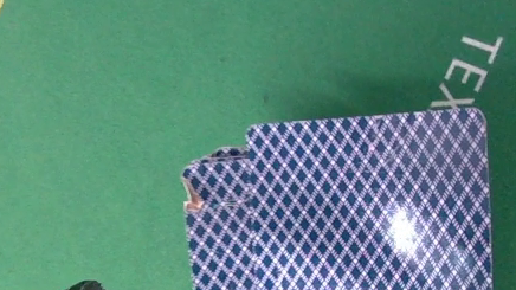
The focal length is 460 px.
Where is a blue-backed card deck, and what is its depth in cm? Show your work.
Pixel: (340, 233)
Edges: (194, 280), (490, 266)
Size in pixels = √((490 − 194)² + (280 − 266)²) = 296 px
True size ≈ 7.2 cm
Depth = focal length × true size / size in pixels = 460 × 7.2 / 296 = 11.2 cm
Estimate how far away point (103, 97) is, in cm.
17.2
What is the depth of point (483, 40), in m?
0.129
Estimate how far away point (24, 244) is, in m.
0.189
